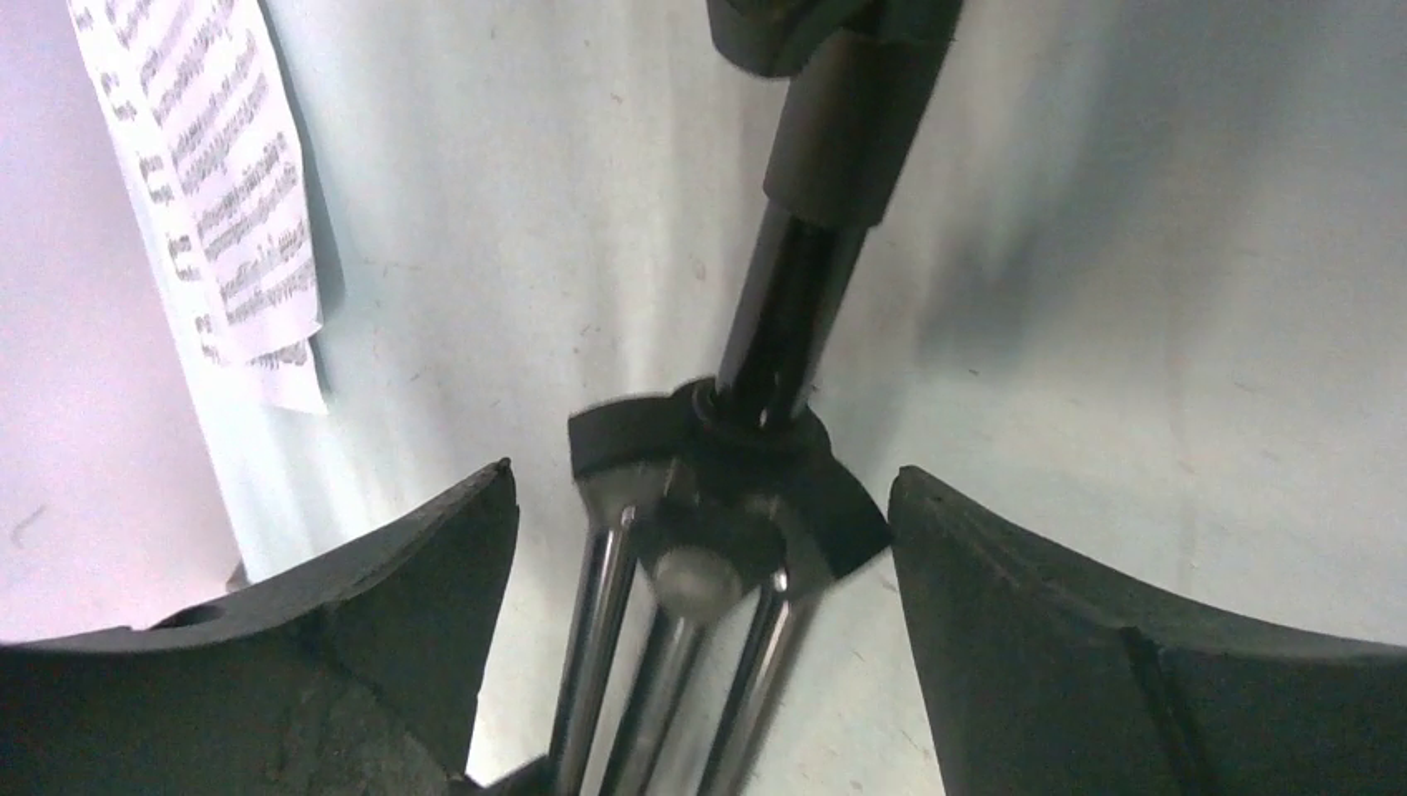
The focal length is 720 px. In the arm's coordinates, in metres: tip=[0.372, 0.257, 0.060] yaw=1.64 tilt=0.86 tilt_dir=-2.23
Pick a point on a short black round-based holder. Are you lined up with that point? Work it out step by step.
Short black round-based holder: at (730, 506)
Going straight down, the gripper lands at: (701, 479)
Gap right in the image ≈ 0.018 m
Gap up in the image ≈ 0.006 m, after correcting for the viewing angle (in raw pixels, the point is below the landing spot)
Image right, in the arm's axes = (cos(yaw), sin(yaw)) = (cos(1.64), sin(1.64)) = (-0.069, 0.998)
Image up, in the arm's axes = (-sin(yaw), cos(yaw)) = (-0.998, -0.069)
Move = gap right × image right + gap up × image up = 0.018 × (-0.069, 0.998) + 0.006 × (-0.998, -0.069) = (-0.007, 0.018) m
Goal = tip + move = (0.372, 0.257) + (-0.007, 0.018) = (0.365, 0.275) m
Length of the move = √((-0.007)² + 0.018²) = 0.019 m
Lined up (within 0.02 m)? 0.019 < 0.02, so yes
